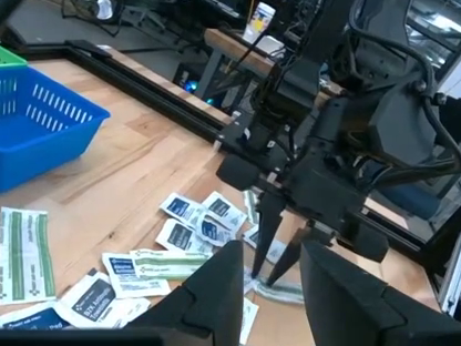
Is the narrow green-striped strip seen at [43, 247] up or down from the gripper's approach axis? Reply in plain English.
To aim directly at the narrow green-striped strip seen at [43, 247], the end effector must shift, in its own frame, down.
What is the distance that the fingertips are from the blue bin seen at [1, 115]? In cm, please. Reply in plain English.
Measured at the fingertips, my distance to the blue bin seen at [1, 115] is 40.2 cm.
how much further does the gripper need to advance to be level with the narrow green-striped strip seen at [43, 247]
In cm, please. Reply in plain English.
Counting only the direction the gripper points, the narrow green-striped strip seen at [43, 247] is ahead of the jaw tips by 15.5 cm.
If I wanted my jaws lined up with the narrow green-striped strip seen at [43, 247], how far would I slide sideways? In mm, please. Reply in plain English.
I need to move sideways to line up with the narrow green-striped strip seen at [43, 247], and the move is 168 mm left.
